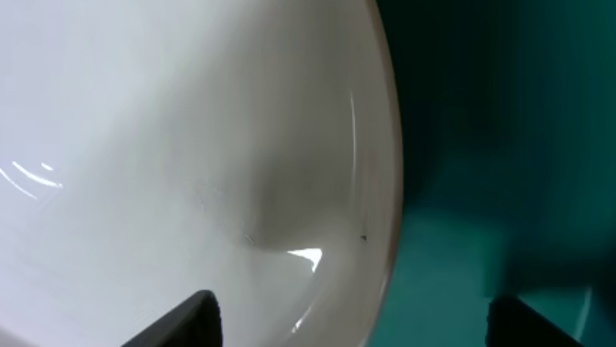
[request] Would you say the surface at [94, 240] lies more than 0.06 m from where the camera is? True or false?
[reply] true
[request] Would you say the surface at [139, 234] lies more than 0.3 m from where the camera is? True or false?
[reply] false
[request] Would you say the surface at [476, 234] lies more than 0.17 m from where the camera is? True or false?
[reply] false
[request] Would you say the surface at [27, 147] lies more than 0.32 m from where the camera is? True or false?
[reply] false
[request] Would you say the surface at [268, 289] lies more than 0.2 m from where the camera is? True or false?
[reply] false
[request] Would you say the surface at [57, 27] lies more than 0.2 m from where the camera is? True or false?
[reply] false
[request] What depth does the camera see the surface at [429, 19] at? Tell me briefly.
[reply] Measured from the camera, the surface at [429, 19] is 0.087 m away.
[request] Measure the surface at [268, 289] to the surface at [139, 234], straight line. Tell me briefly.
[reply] Straight-line distance, the surface at [268, 289] to the surface at [139, 234]: 0.039 m.
